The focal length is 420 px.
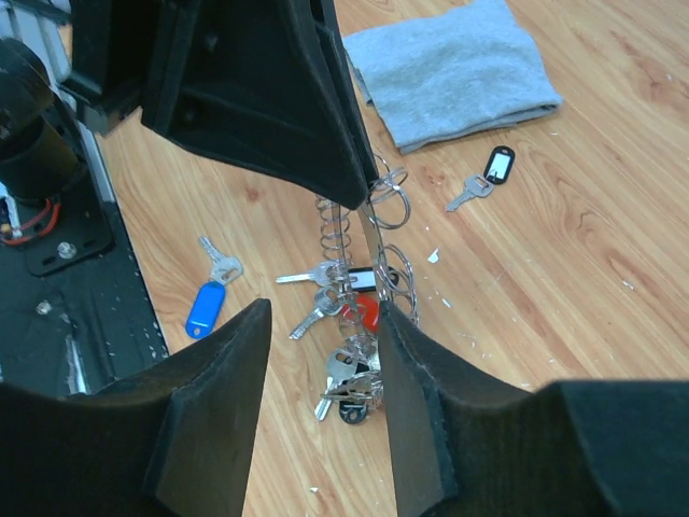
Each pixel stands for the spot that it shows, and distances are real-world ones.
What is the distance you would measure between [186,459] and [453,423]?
44 mm

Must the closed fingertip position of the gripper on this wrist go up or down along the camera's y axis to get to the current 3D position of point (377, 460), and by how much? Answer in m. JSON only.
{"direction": "down", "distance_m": 0.121}

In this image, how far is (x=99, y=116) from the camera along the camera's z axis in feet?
0.401

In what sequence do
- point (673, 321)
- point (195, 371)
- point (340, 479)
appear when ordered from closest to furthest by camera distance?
1. point (195, 371)
2. point (340, 479)
3. point (673, 321)

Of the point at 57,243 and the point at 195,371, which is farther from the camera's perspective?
the point at 57,243

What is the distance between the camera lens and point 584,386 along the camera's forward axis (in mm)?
34

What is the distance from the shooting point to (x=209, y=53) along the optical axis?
0.125 m

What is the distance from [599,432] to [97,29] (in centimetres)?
13.4

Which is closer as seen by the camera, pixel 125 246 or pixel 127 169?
pixel 125 246

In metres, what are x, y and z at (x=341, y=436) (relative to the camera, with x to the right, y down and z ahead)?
(0.000, 0.127, 0.294)

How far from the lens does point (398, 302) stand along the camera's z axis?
1.111ft

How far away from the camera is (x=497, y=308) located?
0.334 meters

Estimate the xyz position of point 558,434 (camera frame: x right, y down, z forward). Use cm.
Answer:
(1.9, 1.5, 3.5)

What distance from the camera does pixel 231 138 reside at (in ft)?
0.491

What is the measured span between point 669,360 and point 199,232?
0.391m

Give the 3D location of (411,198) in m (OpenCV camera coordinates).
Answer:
(0.064, -0.052, 0.383)

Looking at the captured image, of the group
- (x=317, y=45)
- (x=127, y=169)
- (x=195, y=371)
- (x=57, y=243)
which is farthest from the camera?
(x=127, y=169)

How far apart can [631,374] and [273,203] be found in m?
0.319

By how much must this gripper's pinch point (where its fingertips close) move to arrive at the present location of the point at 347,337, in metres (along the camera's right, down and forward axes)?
(0.011, 0.044, 0.175)

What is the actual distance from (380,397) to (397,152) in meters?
0.232

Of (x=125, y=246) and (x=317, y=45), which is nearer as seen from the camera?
(x=317, y=45)

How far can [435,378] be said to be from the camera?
0.080 metres

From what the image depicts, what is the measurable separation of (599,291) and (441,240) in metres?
0.133

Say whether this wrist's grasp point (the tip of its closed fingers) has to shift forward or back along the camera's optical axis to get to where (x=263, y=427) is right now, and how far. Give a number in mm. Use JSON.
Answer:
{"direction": "forward", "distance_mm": 149}

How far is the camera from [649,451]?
0.030m

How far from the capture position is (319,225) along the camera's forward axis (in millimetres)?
374

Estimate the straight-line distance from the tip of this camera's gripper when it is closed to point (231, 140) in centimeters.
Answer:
6.9
